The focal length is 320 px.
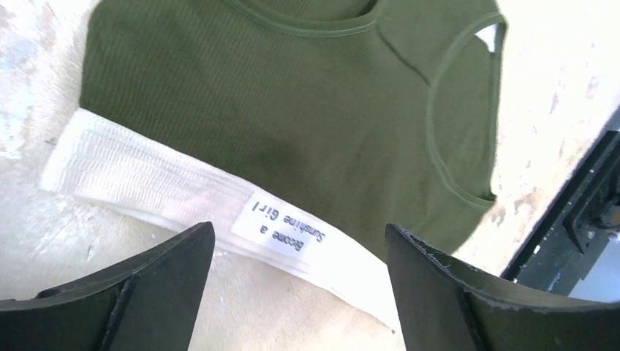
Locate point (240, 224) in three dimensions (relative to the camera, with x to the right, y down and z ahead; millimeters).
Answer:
(-43, 28, 187)

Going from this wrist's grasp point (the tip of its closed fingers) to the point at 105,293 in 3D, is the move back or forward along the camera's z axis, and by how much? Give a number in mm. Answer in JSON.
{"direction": "back", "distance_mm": 77}

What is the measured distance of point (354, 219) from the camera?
223mm

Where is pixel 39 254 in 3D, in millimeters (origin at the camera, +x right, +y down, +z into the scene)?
(-129, 36, 146)

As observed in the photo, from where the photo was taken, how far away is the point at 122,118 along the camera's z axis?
14.8cm

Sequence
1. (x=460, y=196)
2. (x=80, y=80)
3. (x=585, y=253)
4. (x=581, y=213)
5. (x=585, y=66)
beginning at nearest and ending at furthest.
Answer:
(x=80, y=80), (x=460, y=196), (x=585, y=66), (x=581, y=213), (x=585, y=253)

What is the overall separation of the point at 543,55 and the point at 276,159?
0.263m

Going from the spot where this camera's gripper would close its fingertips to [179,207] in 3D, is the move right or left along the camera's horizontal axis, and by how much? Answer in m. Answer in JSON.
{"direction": "left", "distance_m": 0.065}

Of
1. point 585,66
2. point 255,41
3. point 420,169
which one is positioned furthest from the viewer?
point 585,66

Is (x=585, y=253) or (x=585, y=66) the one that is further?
(x=585, y=253)

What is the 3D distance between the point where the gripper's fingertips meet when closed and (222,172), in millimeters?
57

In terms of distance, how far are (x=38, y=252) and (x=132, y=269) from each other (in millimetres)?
96

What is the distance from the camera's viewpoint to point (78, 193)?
0.147 metres

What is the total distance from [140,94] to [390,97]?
5.88 inches

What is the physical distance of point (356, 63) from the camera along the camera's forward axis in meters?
0.197

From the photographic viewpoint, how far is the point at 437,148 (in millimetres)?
243

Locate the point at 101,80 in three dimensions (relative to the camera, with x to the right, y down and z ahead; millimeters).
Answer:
(-96, -43, 141)

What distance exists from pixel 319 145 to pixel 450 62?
0.121 m

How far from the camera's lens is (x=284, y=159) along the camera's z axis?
189 millimetres

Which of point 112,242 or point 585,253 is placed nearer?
point 112,242

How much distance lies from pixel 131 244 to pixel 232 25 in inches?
4.91

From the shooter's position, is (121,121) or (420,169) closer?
(121,121)

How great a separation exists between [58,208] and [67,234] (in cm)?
1.4

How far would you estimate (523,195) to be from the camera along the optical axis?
0.313 m

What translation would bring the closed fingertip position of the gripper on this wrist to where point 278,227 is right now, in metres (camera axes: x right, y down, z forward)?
(-0.015, 0.007, 0.049)

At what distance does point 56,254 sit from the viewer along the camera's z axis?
149 millimetres

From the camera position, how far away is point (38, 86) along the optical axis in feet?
0.435
